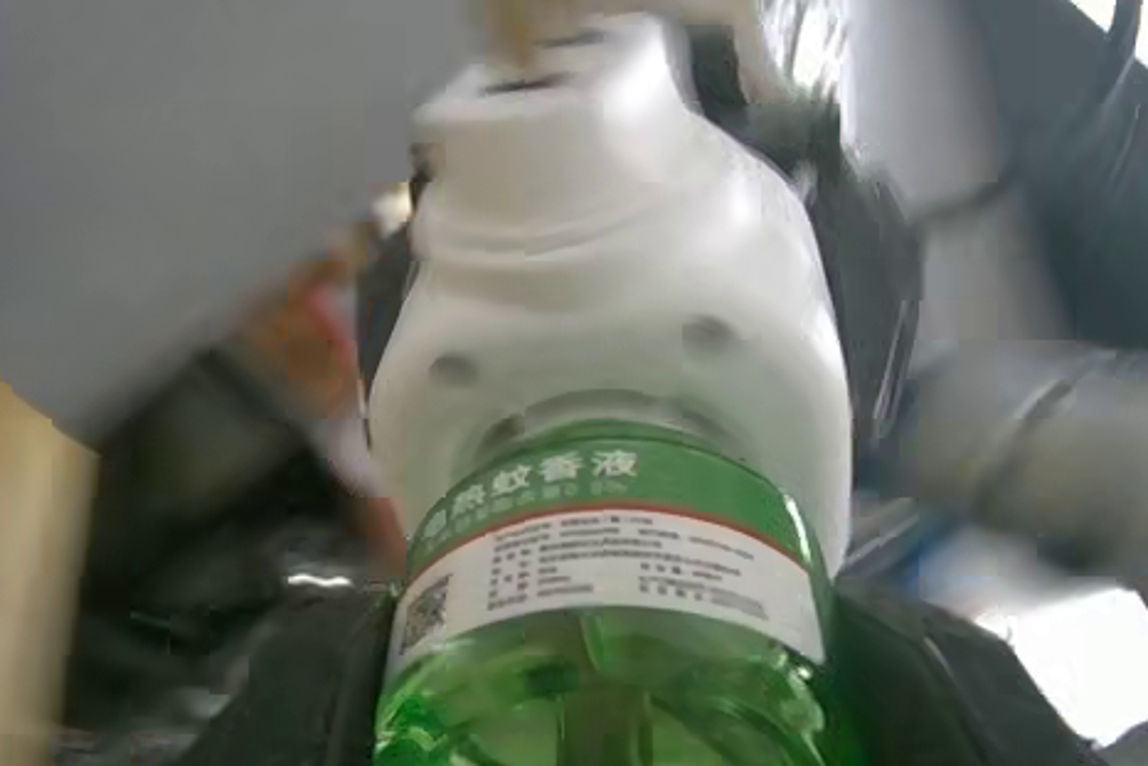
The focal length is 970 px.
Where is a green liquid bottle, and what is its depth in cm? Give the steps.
Pixel: (614, 732)
Opposite edges: (390, 663), (824, 663)
Apparent span = 824 - 390 = 434 px
Real span: about 3.5 cm
Distance from the camera = focal length * real span / apparent span = 970 * 3.5 / 434 = 7.8 cm
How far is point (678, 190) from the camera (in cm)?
9.2
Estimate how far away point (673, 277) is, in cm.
9.2
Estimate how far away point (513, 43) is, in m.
0.09
